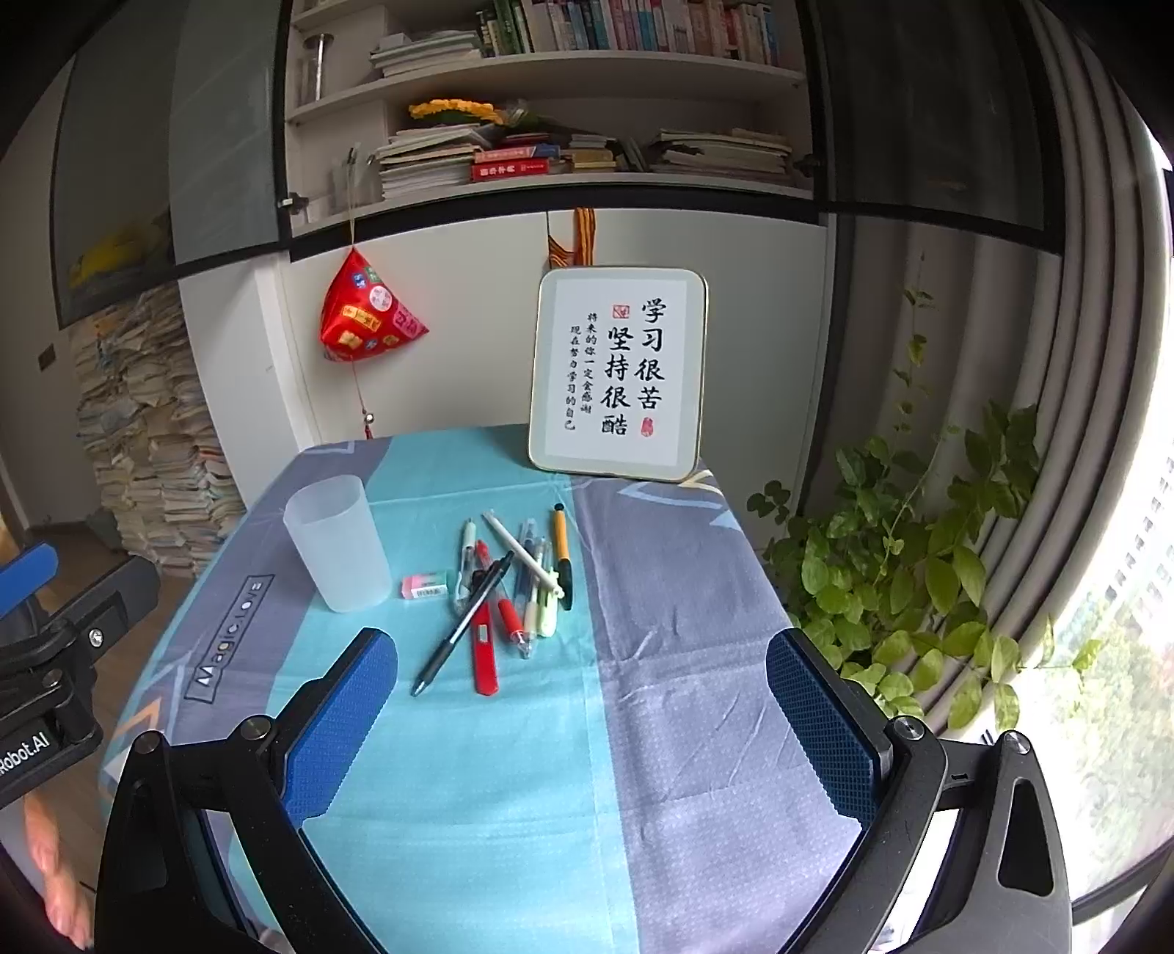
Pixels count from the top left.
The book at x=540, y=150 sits 59.4cm from the camera.
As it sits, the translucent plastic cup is 9.4cm tall.
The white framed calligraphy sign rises 20.8cm from the table.
